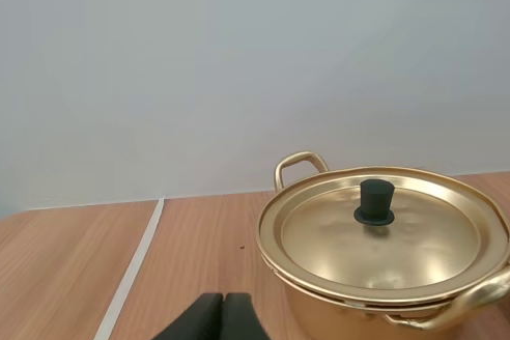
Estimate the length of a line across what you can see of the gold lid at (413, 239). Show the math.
Physical size ~ 16.3 cm
Opposite edges: (261, 216), (508, 254)
Size in pixels = sqrt((508 - 261)**2 + (254 - 216)**2) = 250 px
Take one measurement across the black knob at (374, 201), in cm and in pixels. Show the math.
Physical size ~ 3.1 cm
Opposite edges: (374, 179), (374, 225)
Size in pixels = 225 - 179 = 46 px
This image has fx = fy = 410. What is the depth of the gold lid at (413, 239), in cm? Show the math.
Depth = focal length * physical size / size in pixels = 410 * 16.3 / 250 = 26.7 cm
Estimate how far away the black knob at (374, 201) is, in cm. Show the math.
Depth = focal length * physical size / size in pixels = 410 * 3.1 / 46 = 27.6 cm
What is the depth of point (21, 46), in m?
0.408
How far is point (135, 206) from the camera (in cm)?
49.3
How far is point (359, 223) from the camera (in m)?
0.275
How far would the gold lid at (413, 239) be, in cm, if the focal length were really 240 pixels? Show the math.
Depth = focal length * physical size / size in pixels = 240 * 16.3 / 250 = 15.6 cm
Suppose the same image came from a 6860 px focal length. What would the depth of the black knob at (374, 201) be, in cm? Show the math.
Depth = focal length * physical size / size in pixels = 6860 * 3.1 / 46 = 462.3 cm
